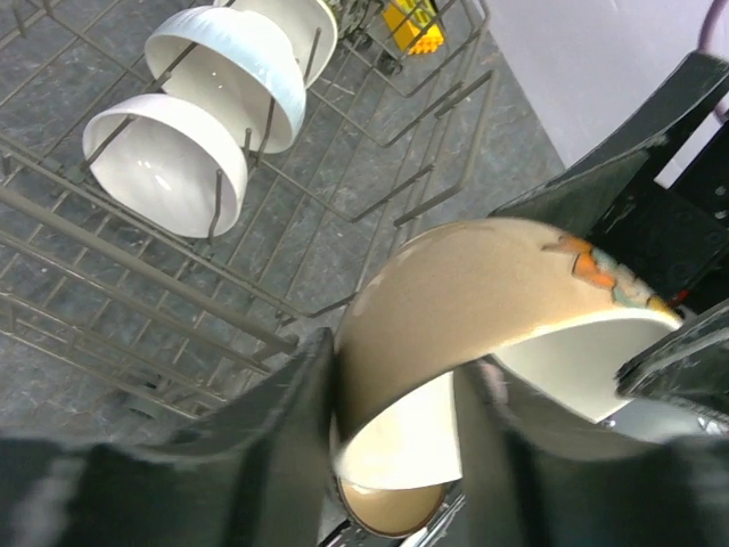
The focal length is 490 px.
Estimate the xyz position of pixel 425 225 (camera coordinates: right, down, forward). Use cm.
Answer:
(7.3, -5.7, 58.0)

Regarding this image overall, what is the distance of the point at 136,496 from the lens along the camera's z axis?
34mm

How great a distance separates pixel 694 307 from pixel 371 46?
53.8cm

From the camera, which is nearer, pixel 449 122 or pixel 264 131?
pixel 264 131

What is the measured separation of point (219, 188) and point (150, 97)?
70 mm

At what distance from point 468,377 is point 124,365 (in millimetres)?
340

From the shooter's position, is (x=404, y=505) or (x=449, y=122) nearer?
(x=404, y=505)

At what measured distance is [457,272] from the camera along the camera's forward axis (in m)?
0.123

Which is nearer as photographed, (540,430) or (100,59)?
(540,430)

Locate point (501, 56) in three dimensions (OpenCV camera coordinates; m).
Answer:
(0.225, -0.355, 0.789)

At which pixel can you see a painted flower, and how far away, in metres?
(595, 270), 0.125 metres

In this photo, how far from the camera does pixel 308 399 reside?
91 mm

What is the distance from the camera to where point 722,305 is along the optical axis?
0.133 metres

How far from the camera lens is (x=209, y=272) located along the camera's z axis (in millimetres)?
427

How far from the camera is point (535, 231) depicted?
0.451 feet

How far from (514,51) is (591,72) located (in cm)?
13.9

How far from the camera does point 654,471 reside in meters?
0.031

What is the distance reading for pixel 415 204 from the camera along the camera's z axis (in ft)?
1.901
